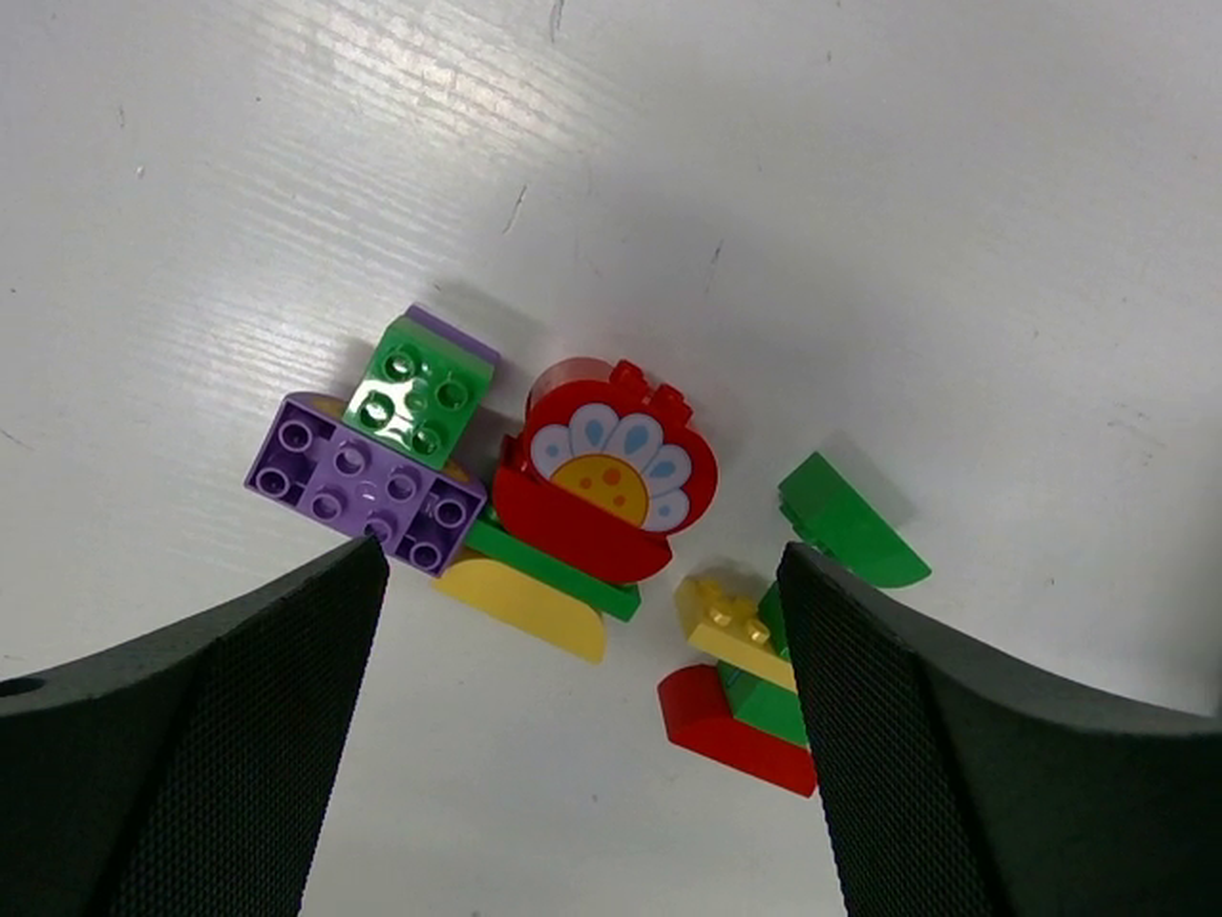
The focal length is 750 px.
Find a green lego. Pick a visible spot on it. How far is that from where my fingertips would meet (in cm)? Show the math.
Where the fingertips would meet: at (578, 552), depth ≈ 14.9 cm
Green lego: at (825, 511), depth ≈ 24.1 cm
Ahead = object depth - fingertip depth = 24.1 - 14.9 = 9.2 cm
Right of the fingertips ≈ 7.6 cm
Down from the fingertips ≈ -0.2 cm
Distance = √(ahead² + right² + down²) = √(9.2² + 7.6² + (-0.2)²) = 11.9 cm
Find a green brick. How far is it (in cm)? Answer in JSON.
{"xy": [760, 705], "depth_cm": 26.6}
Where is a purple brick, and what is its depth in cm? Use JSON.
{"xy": [325, 469], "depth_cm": 21.4}
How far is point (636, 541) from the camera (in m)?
0.238
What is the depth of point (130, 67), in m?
0.210
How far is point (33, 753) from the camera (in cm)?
6.1
